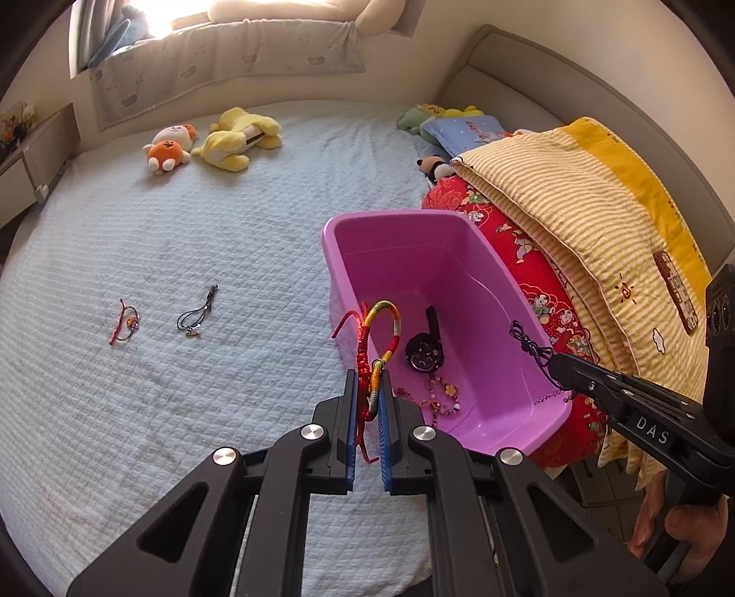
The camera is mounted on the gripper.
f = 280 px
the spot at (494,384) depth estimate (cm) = 42.6
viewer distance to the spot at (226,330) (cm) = 42.5
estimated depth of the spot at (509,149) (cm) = 44.5
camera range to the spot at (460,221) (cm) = 42.8
